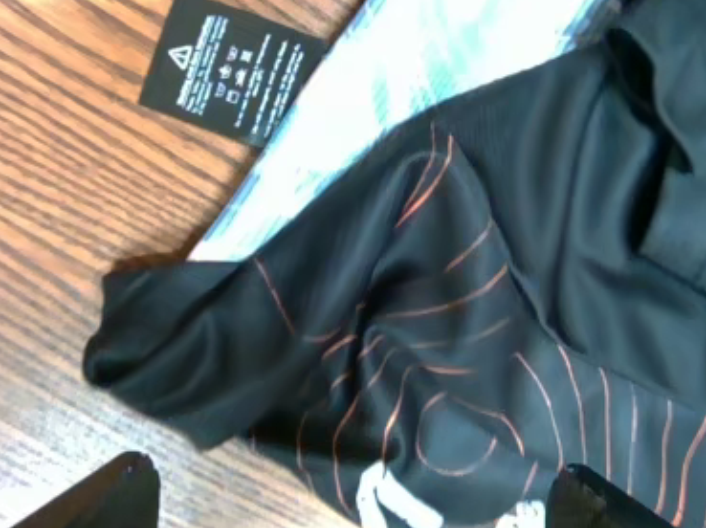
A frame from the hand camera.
After flipping this image so top swaps with bottom, is the black care tag at pixel x=234, y=64 on the left or right? Left
Which half of the picture (right or left) would you mask so that the black care tag at pixel x=234, y=64 disappears? Left
